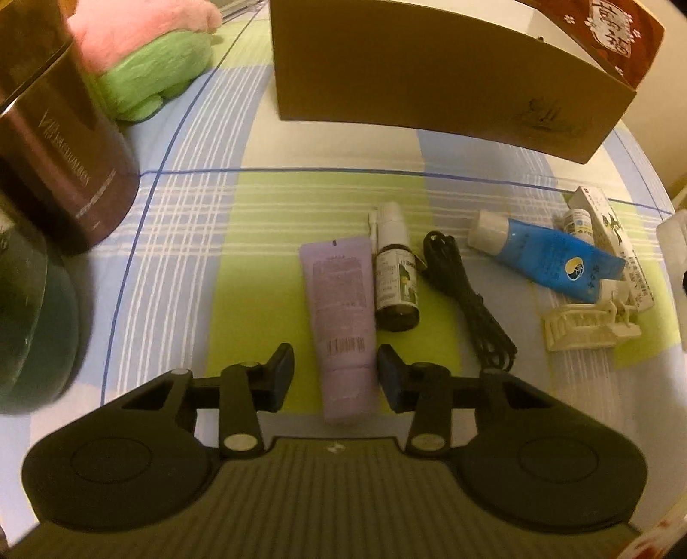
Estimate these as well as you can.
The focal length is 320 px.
Q1. What horizontal direction, left or right, takes the long white carton located at (x=588, y=198) to the small dropper bottle in this picture?
A1. left

Q2. Left or right: which way does the lilac tube travel to reach the long white carton located at (x=588, y=198) in this shot?
A2. right

Q3. Does the small dropper bottle come in narrower than 0.05 m?
A3. yes

Q4. Is the width of the lilac tube shorter than 0.06 m?
A4. yes

Q5. Direction check: does moving the brown box located at (x=349, y=61) to the long white carton located at (x=588, y=198) mean going left or right in the image?
A5. right

Q6. Toward the long white carton located at (x=588, y=198), does the small dropper bottle need to move up or down in the image?
A6. up

